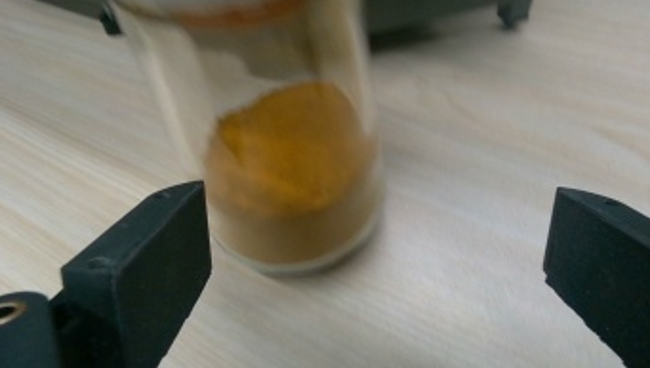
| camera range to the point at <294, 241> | 129 millimeters. |
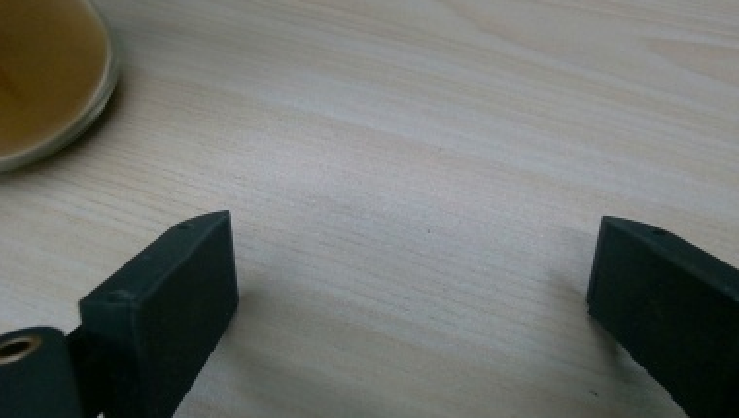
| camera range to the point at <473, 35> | 110 millimeters. |
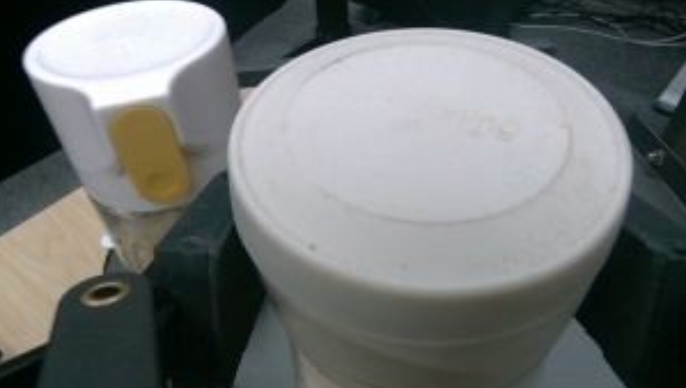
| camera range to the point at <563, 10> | 2113 millimeters. |
